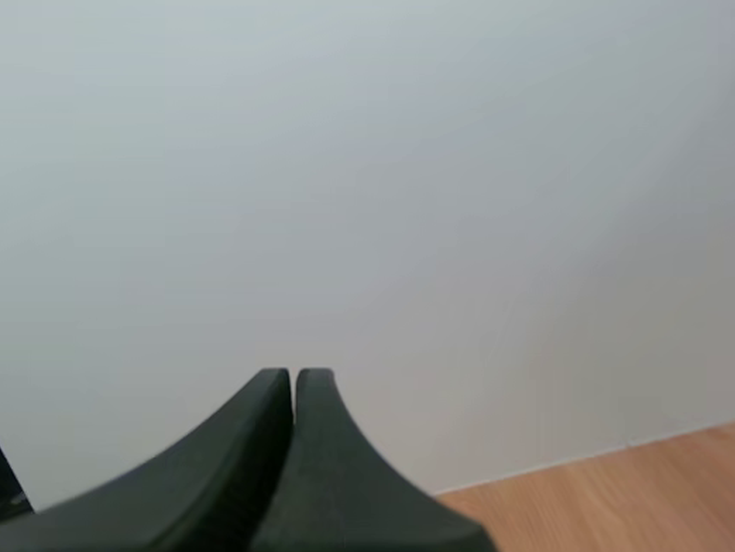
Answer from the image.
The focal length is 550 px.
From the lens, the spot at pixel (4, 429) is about 559 mm away.
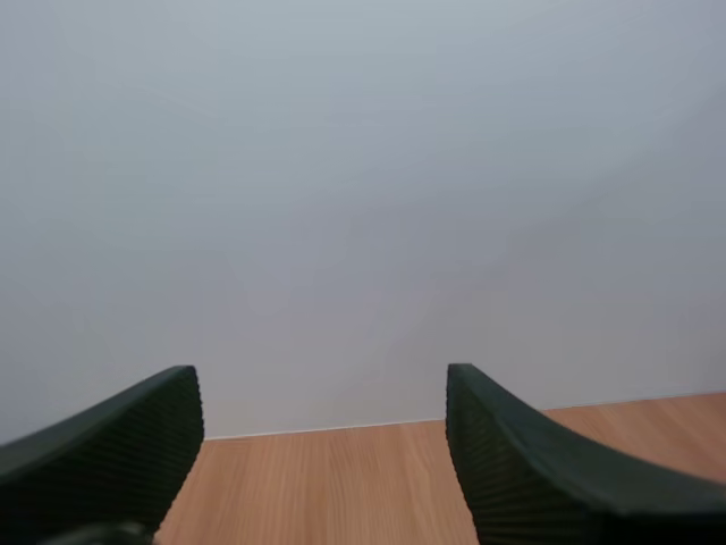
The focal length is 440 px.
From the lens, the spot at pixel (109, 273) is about 469 mm away.
